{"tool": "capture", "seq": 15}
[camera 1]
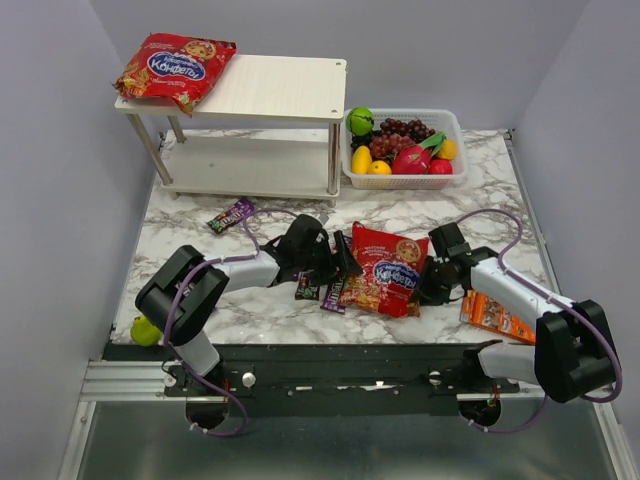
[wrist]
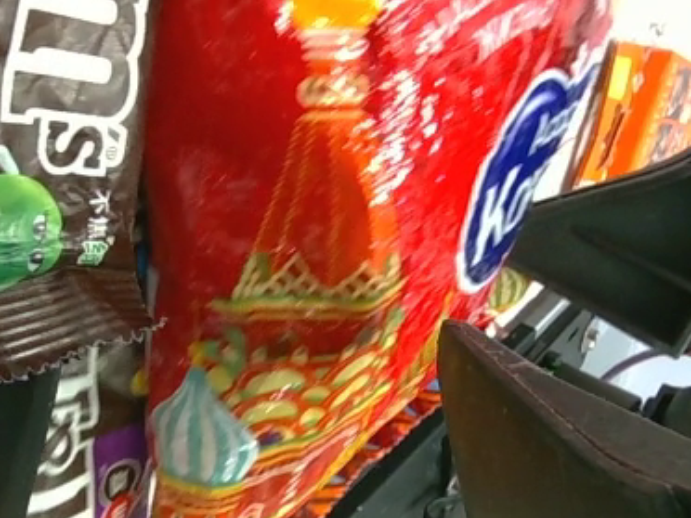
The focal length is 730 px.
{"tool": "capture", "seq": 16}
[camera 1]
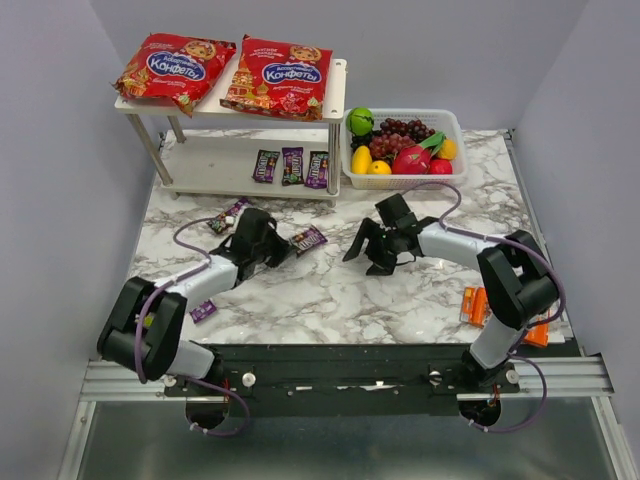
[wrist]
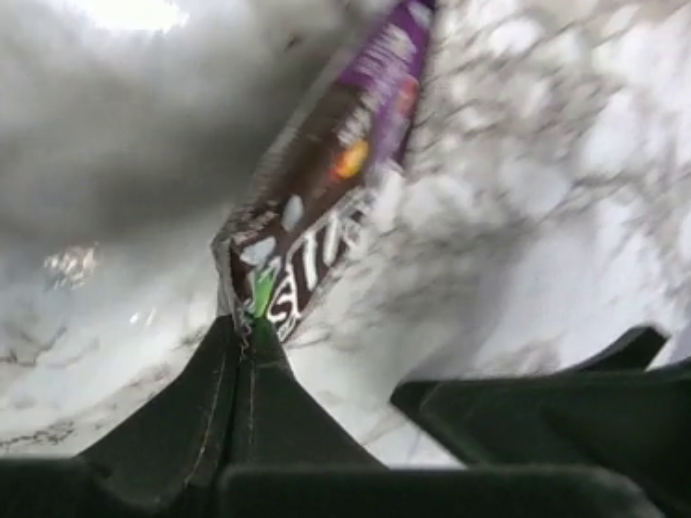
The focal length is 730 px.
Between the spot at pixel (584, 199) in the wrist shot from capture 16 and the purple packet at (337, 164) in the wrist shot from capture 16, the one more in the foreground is the purple packet at (337, 164) in the wrist shot from capture 16.
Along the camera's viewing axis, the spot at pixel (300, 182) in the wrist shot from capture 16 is 0.15 m out.
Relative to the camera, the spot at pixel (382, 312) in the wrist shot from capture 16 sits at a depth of 0.28 m.
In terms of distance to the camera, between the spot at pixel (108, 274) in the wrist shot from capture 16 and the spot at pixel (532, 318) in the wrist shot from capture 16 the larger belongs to the spot at pixel (532, 318) in the wrist shot from capture 16.
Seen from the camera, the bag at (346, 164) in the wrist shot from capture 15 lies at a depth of 0.13 m.
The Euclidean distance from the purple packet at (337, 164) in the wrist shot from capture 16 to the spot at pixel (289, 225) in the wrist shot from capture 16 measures 0.02 m.
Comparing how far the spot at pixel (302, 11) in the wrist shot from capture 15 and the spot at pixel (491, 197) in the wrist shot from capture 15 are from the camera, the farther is the spot at pixel (491, 197) in the wrist shot from capture 15.
